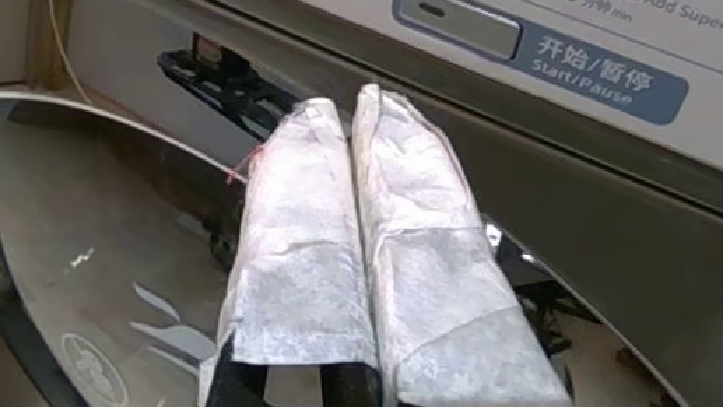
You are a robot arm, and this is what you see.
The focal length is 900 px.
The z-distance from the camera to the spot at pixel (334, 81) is 241mm.
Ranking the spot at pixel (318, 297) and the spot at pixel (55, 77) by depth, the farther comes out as the spot at pixel (55, 77).
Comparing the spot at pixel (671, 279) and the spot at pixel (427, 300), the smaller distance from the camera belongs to the spot at pixel (427, 300).
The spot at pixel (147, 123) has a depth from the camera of 324mm.
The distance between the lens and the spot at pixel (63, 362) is 574mm.
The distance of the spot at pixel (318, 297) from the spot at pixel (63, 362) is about 527mm.
